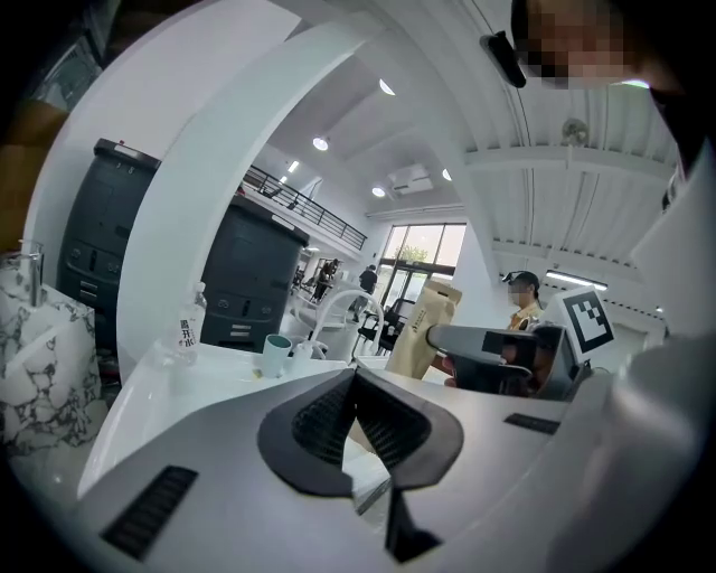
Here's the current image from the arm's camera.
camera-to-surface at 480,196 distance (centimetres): 175
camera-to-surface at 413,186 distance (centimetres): 507
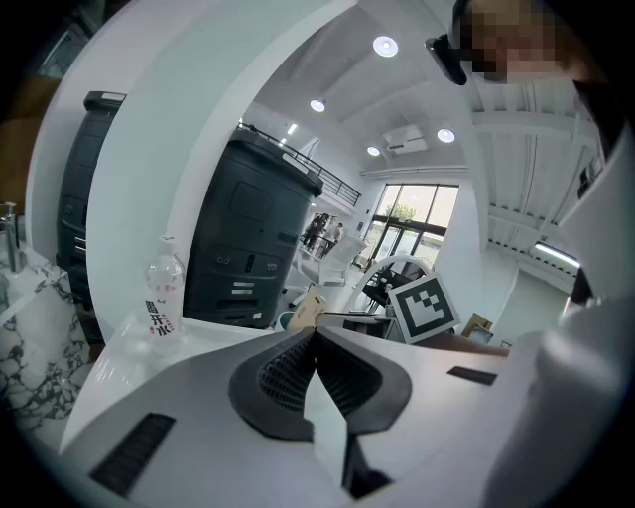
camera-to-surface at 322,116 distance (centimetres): 426
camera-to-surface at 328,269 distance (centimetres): 138
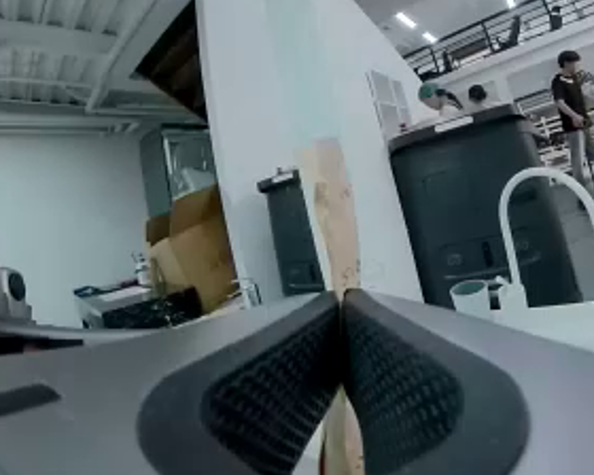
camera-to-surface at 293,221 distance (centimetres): 152
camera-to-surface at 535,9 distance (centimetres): 376
